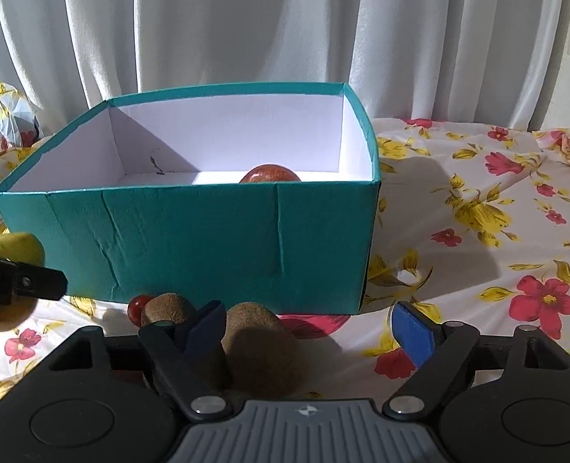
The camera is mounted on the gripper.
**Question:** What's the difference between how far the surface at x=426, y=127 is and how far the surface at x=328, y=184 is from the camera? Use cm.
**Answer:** Close to 32.9cm.

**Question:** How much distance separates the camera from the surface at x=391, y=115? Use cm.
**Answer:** Close to 52.7cm.

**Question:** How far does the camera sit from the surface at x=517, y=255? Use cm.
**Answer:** I'd say 26.9cm.

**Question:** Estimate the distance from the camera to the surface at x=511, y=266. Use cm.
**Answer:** Its depth is about 25.7cm.

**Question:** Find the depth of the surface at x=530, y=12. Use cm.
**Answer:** Its depth is about 38.0cm.

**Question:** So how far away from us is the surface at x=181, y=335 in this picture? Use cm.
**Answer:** 9.6cm from the camera.

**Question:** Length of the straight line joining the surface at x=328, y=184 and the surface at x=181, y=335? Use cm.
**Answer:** About 10.6cm.

